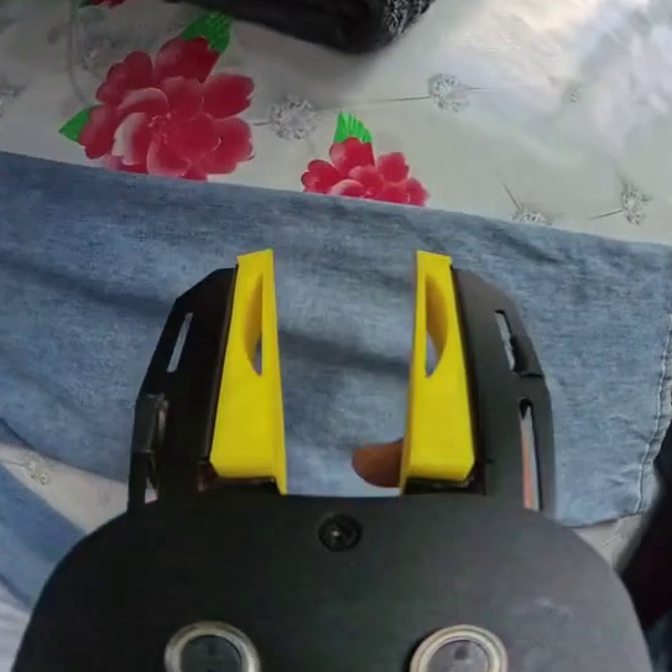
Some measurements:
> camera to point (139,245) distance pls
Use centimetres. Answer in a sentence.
Relative to the camera, point (139,245) sits at a depth of 19.3 centimetres.
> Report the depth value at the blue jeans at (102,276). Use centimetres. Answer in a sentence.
From the viewpoint of this photo, the blue jeans at (102,276) is 19.2 centimetres away.
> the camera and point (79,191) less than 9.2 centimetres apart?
no
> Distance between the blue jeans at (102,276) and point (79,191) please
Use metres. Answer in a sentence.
The actual distance between the blue jeans at (102,276) and point (79,191) is close to 0.066 metres.
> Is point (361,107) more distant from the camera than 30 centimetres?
no
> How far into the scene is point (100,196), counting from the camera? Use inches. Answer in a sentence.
In this image, the depth of point (100,196) is roughly 7.4 inches.
